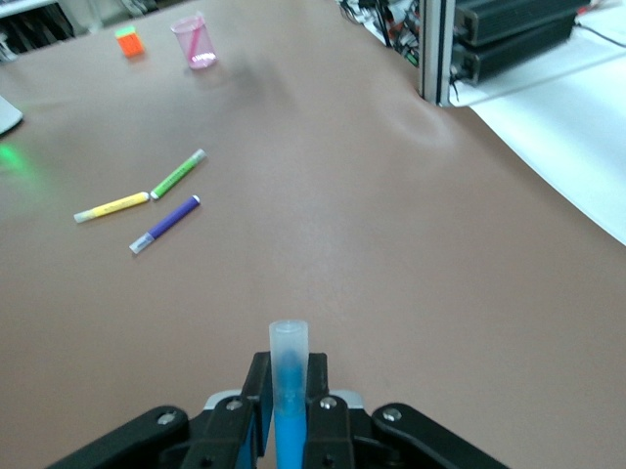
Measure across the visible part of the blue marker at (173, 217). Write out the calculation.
Real size ≈ 12.9 cm
Endpoints: (132, 250), (198, 198)
Size in pixels = √((198 - 132)² + (250 - 198)²) = 84 px
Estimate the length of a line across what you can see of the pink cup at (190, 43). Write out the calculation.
Real size ≈ 7.4 cm
Endpoints: (181, 47), (209, 38)
Size in pixels = √((209 - 181)² + (47 - 38)²) = 29 px
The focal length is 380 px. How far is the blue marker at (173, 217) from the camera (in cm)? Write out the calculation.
Depth = focal length · real size / size in pixels = 380 · 12.9 / 84 = 58.4 cm
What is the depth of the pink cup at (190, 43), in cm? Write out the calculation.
Depth = focal length · real size / size in pixels = 380 · 7.4 / 29 = 97.0 cm
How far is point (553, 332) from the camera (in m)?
0.381
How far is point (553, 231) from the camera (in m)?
0.461
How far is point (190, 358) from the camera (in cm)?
44.0
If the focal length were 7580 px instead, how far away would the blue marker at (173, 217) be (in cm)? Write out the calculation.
Depth = focal length · real size / size in pixels = 7580 · 12.9 / 84 = 1164.1 cm
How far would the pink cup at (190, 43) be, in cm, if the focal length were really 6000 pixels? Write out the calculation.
Depth = focal length · real size / size in pixels = 6000 · 7.4 / 29 = 1531.0 cm
